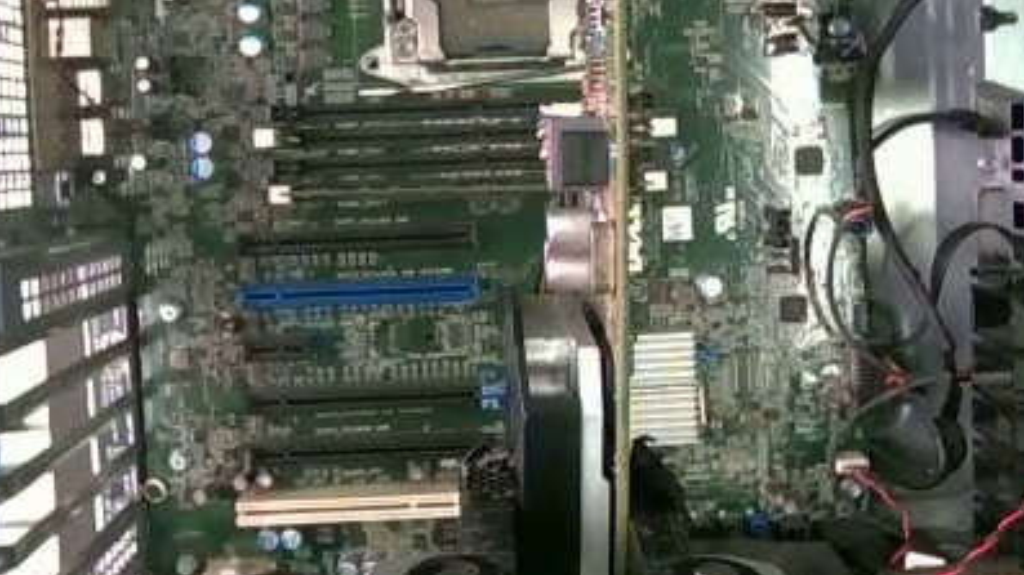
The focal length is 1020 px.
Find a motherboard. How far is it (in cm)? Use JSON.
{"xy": [388, 127], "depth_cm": 38.9}
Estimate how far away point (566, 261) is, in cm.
15.0
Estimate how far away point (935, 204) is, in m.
0.414
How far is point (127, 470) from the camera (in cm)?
37.9
